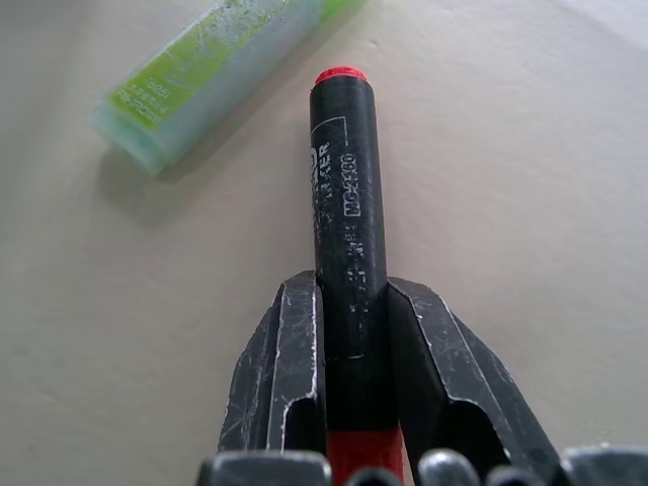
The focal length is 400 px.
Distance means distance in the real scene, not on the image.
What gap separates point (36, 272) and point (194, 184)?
0.047 m

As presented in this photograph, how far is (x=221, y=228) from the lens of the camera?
0.111 meters

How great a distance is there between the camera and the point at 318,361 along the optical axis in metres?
0.064

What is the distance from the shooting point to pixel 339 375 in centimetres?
8.3

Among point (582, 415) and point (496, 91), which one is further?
point (496, 91)

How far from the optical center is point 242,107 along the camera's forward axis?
12.3cm

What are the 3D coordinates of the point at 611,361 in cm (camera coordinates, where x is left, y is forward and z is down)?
(-7.6, 10.3, 3.1)

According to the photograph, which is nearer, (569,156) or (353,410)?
(353,410)

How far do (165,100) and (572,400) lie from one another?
132mm

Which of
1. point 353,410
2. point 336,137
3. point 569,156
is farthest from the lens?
point 569,156

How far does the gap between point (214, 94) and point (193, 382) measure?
0.263 ft

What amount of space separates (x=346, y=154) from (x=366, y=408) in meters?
0.060

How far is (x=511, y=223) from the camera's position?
0.117m

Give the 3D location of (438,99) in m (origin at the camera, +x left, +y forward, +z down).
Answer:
(-0.040, 0.132, -0.047)

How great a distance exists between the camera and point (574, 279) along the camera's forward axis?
11.1 centimetres

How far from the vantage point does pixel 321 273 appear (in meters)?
0.094

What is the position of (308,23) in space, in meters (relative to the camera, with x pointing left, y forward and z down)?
(0.004, 0.134, -0.074)

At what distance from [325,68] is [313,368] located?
104 millimetres

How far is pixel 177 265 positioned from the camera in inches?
4.18

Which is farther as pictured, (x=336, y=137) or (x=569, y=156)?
(x=569, y=156)

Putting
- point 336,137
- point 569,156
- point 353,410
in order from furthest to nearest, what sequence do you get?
point 569,156, point 336,137, point 353,410

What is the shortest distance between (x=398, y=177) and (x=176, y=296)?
7.1 centimetres

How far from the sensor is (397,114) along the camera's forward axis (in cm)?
12.8
